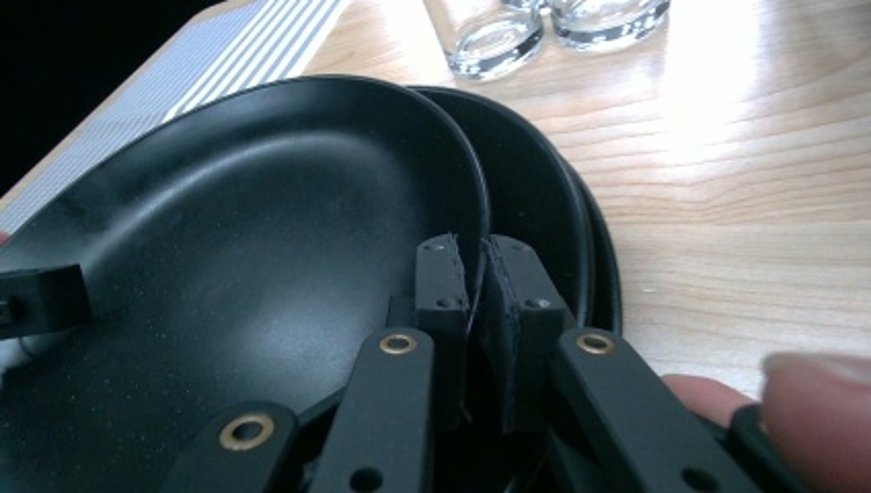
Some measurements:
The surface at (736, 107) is 0in above the table.
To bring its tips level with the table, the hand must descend 2in.
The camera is 5in above the table.
